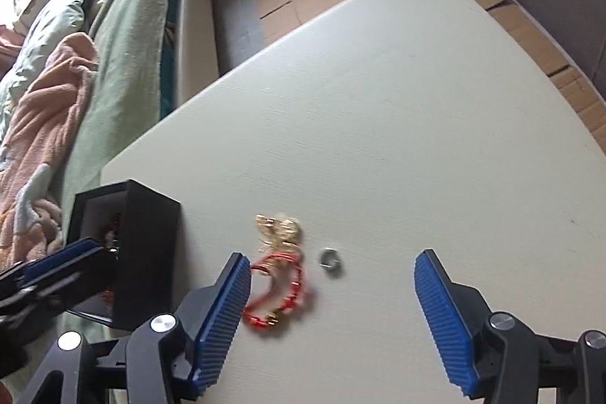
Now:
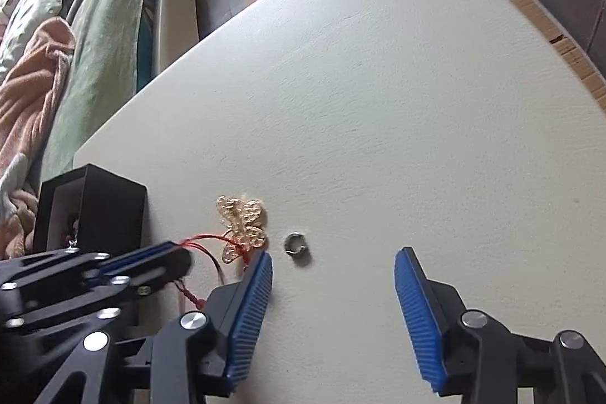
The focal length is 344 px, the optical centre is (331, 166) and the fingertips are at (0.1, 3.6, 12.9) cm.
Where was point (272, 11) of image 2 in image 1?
[304, 45]
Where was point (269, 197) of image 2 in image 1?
[304, 217]
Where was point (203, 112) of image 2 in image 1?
[240, 137]
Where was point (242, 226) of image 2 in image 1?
[279, 242]
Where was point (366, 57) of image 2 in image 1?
[393, 92]
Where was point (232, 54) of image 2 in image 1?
[266, 84]
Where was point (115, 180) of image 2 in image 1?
[152, 196]
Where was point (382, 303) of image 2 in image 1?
[406, 311]
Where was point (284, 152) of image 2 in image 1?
[318, 176]
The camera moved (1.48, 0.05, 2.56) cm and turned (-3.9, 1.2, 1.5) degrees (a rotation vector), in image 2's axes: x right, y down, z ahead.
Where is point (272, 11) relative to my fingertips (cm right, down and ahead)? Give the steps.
Same point in image 1: (304, 45)
Lens distortion: too large to triangulate
Estimated depth ≈ 25.7 cm
Right of the camera ≈ -4.9 cm
Down from the camera ≈ -12.6 cm
From the fingertips = (right, down, depth) - fingertips = (-4.9, -12.6, 25.7) - (0.1, 3.6, 12.9) = (-5.0, -16.2, 12.8) cm
Between the fingers? no
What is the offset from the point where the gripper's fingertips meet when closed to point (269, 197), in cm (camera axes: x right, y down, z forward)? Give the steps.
Same point in image 1: (304, 217)
Lens distortion: small
With the camera's turn undone = (304, 217) rotated by (3.9, -1.2, -1.5) degrees = (298, 194)
Disparity in x = 298 - 269 = 29 px
Pixels from centre = 298 - 331 = -33 px
Depth = (focal length × move right - pixels from centre × move ahead) / disparity = (344 × 1.48 - (-33) × 2.56) / 29 = (509.12 - (-84.48)) / 29 = 593.6 / 29 = 20.5 cm
Right of the camera = (x - centre x) × depth / focal length = (269 - 331) × 20.5 / 344 = -3.7 cm
Down from the camera = (y - centre y) × depth / focal length = (197 - 166) × 20.5 / 344 = 1.8 cm
From the fingertips = (right, down, depth) - fingertips = (-3.7, 1.8, 20.5) - (0.1, 3.6, 12.9) = (-3.8, -1.8, 7.6) cm
Between the fingers? no
